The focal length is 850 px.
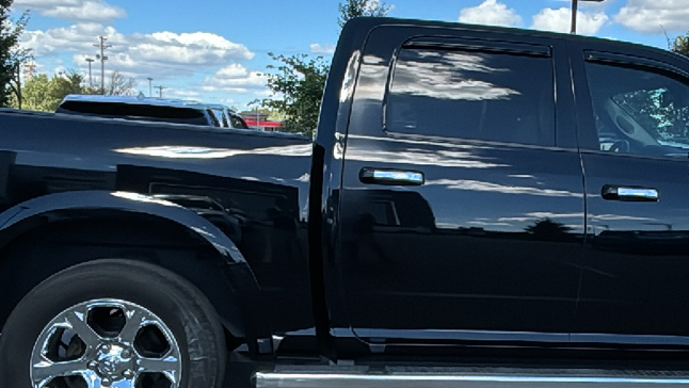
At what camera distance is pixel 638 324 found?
12.2 feet

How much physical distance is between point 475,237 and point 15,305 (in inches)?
79.3

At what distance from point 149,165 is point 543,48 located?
186cm

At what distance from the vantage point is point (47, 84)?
80.3 metres

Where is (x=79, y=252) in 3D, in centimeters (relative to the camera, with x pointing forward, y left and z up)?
(395, 112, -26)

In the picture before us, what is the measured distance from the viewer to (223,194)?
3.76 metres

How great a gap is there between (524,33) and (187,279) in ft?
6.34

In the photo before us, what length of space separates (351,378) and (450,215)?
0.82m

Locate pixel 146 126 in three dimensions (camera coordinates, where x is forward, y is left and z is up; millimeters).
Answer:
(3834, 813, 284)

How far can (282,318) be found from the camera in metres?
3.82

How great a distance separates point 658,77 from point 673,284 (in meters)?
1.03

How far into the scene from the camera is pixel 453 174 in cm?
373

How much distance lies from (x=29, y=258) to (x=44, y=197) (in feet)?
1.14

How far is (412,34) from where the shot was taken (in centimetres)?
409

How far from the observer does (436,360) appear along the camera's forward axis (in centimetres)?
386

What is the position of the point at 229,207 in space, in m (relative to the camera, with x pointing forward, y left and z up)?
(3.76, 0.47, -0.06)

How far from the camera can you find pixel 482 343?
3.82 metres

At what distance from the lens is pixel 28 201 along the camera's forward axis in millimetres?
3794
